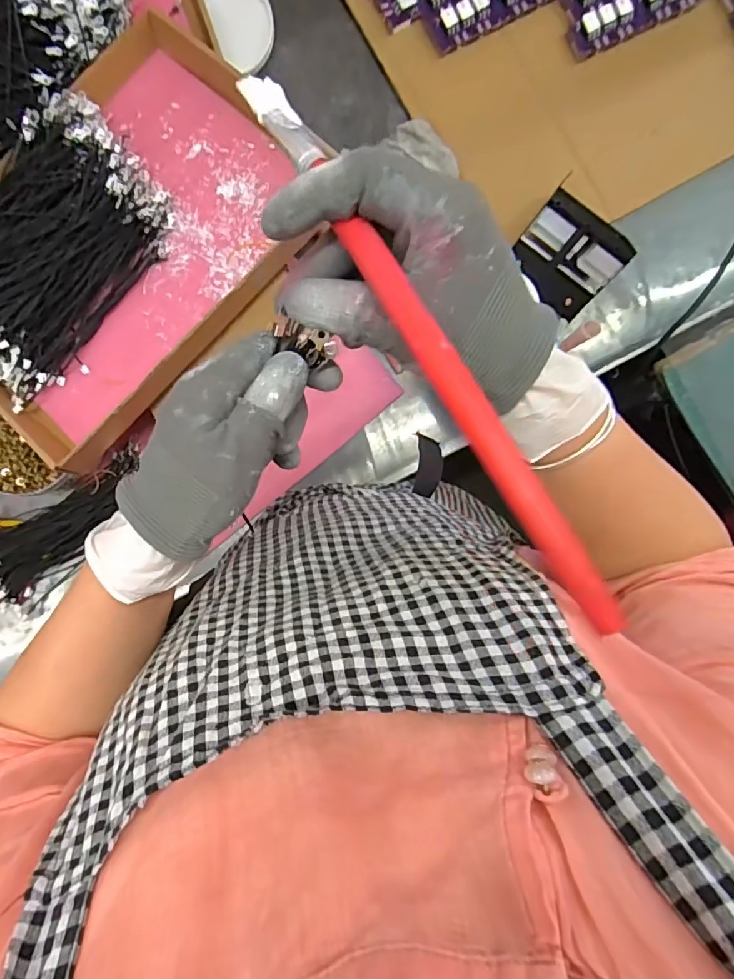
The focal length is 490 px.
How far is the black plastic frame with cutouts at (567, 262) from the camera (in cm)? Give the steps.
Edges: (608, 222), (543, 301)
Real span ~ 10.9 cm
Span in the image = sqrt((608 - 543)**2 + (301 - 222)**2) = 102 px
Depth = focal length * real span / span in the image = 490 * 10.9 / 102 = 52.4 cm
